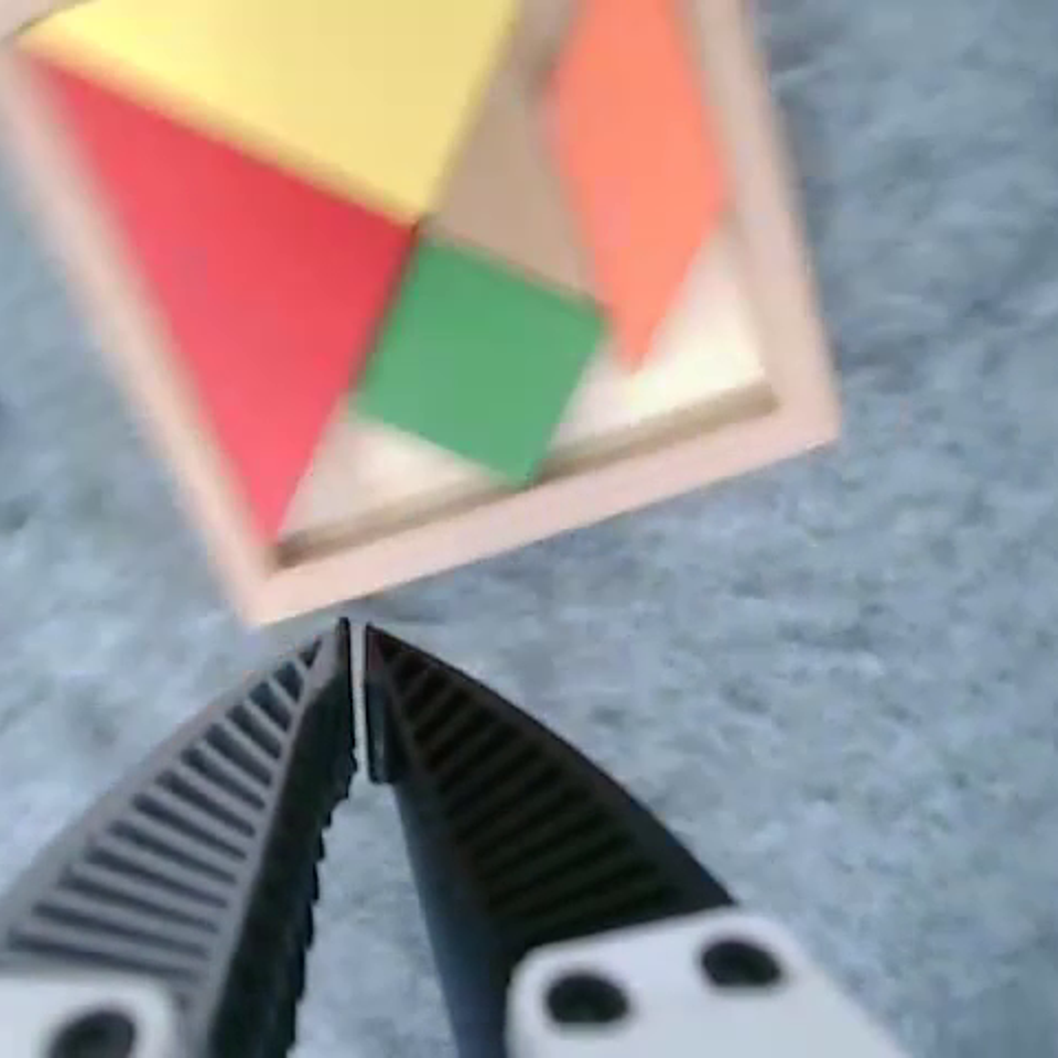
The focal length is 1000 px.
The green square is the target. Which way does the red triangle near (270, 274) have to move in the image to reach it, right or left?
right

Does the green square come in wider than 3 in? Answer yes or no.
no

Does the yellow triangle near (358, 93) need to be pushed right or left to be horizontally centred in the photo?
right

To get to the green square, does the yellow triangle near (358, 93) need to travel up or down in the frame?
down

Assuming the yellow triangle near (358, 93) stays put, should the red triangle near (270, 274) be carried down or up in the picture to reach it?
up

